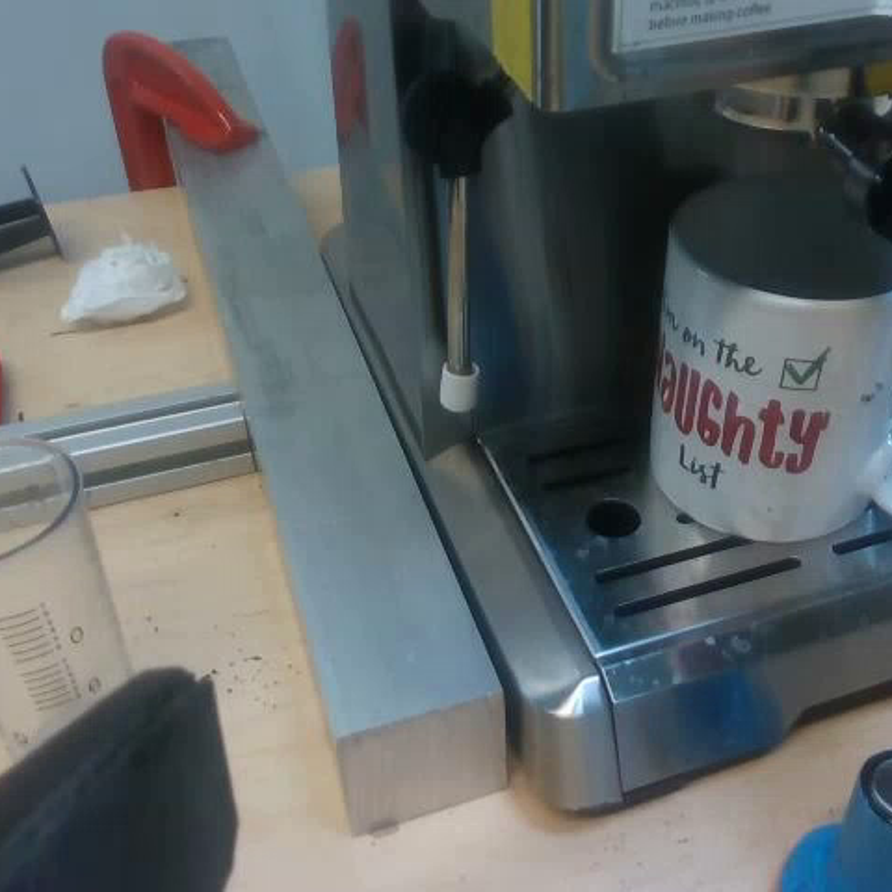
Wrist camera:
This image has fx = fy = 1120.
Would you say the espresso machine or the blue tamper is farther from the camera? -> the espresso machine
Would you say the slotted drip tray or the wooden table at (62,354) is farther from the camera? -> the wooden table
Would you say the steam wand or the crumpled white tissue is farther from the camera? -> the crumpled white tissue
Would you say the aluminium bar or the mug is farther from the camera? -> the aluminium bar
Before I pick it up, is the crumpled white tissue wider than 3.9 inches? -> no
